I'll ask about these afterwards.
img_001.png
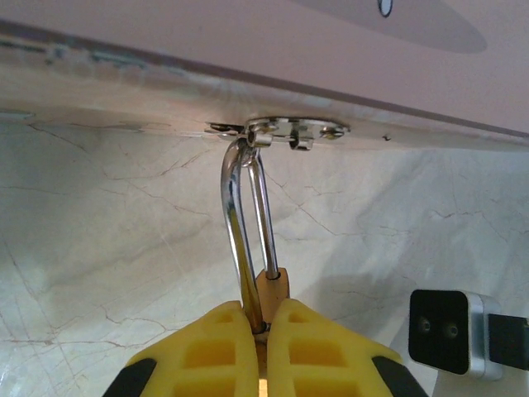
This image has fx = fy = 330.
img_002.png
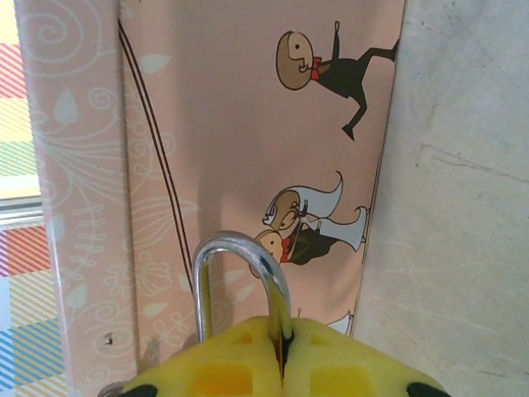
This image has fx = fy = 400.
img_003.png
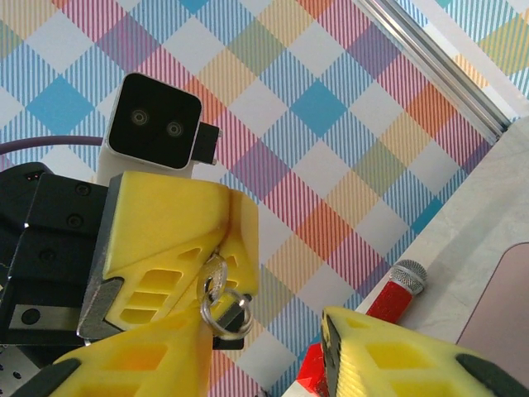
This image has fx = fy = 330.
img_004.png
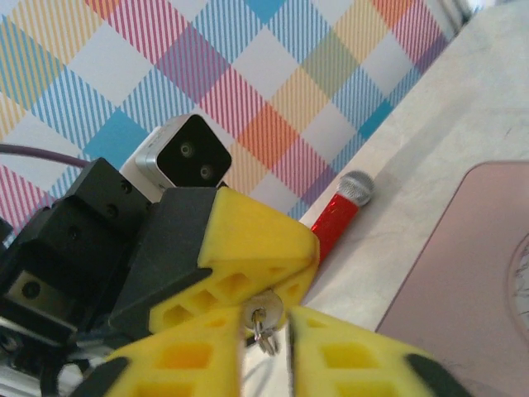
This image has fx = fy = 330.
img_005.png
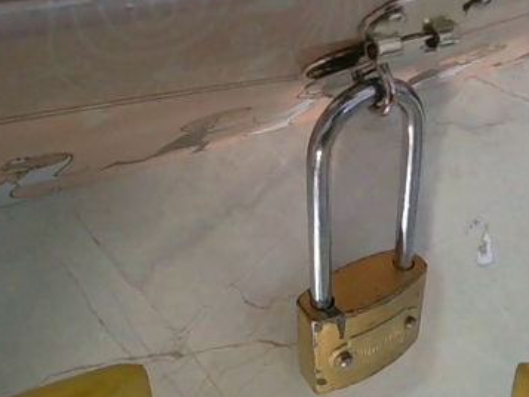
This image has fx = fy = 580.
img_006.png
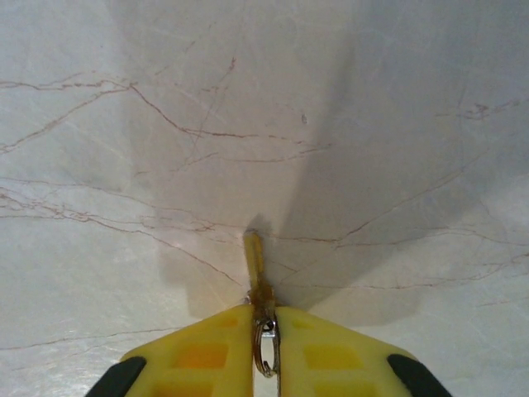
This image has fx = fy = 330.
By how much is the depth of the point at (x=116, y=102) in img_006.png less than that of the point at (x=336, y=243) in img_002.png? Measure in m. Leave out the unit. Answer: 0.044
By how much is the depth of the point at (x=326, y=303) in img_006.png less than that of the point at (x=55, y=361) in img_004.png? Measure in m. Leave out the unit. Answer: 0.054
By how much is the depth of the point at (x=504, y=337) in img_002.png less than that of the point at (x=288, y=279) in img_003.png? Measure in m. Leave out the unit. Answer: 0.547
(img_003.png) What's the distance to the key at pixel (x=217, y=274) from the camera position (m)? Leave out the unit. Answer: 0.095
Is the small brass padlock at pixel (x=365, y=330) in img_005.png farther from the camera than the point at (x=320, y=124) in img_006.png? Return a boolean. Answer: true
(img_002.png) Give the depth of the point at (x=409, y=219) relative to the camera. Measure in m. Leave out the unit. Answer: 0.108
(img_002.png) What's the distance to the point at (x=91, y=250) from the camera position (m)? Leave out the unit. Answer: 0.081
